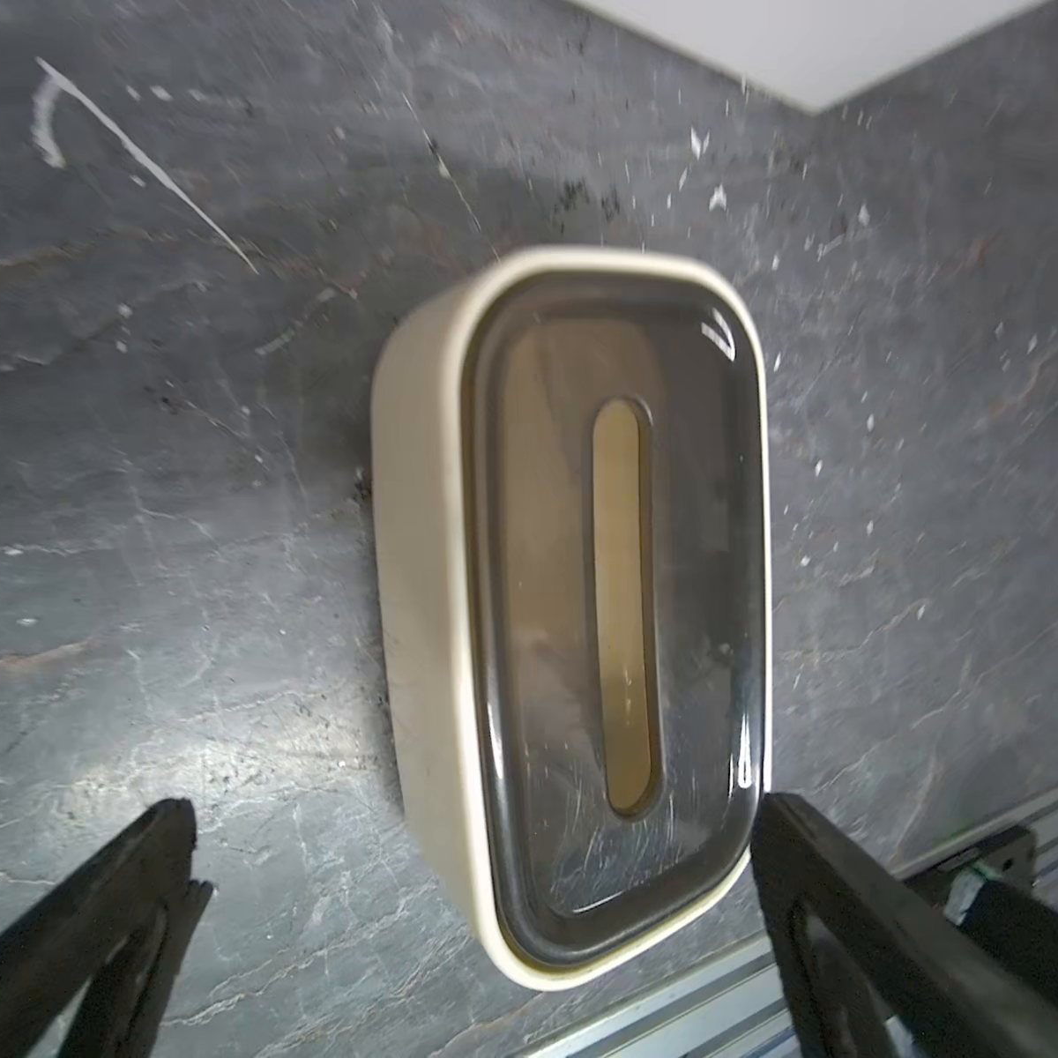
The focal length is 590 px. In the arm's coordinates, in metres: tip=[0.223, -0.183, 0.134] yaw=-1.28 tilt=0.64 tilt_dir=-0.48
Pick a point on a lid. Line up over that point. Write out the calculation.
Lid: at (613, 420)
Going straight down, the gripper lands at: (314, 655)
Offset right in the picture ≈ 0.073 m
Offset up in the picture ≈ 0.072 m
Picture right, in the arm's axes = (cos(yaw), sin(yaw)) = (cos(-1.28), sin(-1.28)) = (0.287, -0.958)
Picture up, in the arm's axes = (-sin(yaw), cos(yaw)) = (0.958, 0.287)
Move = offset right * picture right + offset up * picture up = 0.073 * (0.287, -0.958) + 0.072 * (0.958, 0.287) = (0.090, -0.049) m
Goal = tip + move = (0.223, -0.183) + (0.090, -0.049) = (0.313, -0.232) m
Distance to move = sqrt(0.090^2 + (-0.049)^2) = 0.102 m
Lined up to begin with (within 0.02 m)? 0.102 >= 0.02, so no
